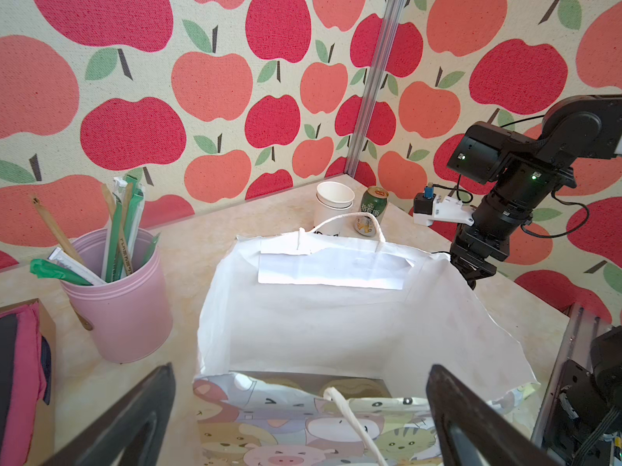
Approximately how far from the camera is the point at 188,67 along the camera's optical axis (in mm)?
511

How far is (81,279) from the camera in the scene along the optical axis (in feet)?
0.880

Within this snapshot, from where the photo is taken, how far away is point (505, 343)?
0.203 m

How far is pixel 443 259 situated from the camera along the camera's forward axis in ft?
0.849

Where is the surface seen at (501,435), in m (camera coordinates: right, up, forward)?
(0.045, -0.045, 0.065)

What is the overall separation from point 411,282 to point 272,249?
149 millimetres

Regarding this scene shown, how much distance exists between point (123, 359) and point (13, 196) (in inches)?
13.32

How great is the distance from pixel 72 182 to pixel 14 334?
0.264 meters

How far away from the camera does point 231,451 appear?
0.188m

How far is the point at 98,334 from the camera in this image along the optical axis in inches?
13.01

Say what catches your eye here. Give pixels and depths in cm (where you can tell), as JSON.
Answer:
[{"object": "green can", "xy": [373, 206]}, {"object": "white paper bag", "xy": [335, 323], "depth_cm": 31.0}]

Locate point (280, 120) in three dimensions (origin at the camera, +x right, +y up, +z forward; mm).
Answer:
(-87, 295, 724)

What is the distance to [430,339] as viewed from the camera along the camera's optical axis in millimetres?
278

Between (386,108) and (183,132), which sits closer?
(183,132)

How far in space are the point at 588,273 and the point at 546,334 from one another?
197 millimetres

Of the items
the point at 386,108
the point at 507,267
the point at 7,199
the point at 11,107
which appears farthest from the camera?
the point at 386,108

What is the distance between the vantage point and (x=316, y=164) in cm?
91.5

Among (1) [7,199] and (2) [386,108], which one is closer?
(1) [7,199]
